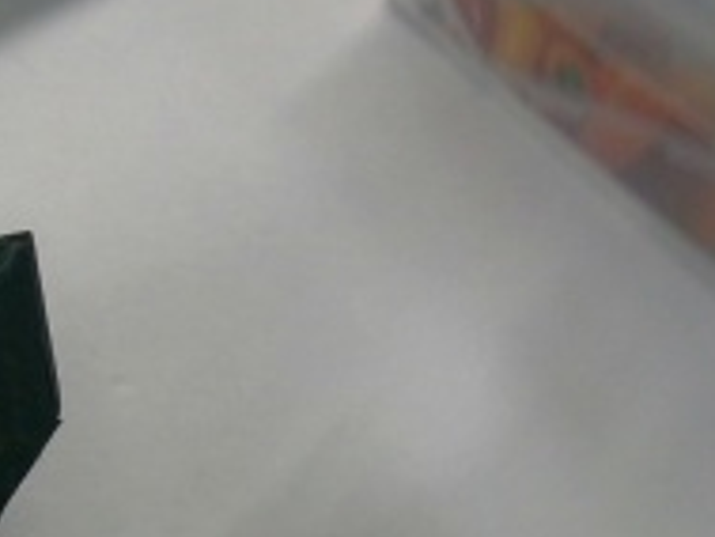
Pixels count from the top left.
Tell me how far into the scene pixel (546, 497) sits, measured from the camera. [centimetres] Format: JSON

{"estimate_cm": 13.7}

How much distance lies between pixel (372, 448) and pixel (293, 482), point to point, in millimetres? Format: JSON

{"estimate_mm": 15}

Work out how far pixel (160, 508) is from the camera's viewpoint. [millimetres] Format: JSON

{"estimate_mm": 136}

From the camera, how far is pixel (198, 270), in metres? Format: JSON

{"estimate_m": 0.166}

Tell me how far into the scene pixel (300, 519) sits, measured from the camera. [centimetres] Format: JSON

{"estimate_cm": 13.5}

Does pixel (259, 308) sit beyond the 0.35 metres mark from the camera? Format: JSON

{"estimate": false}

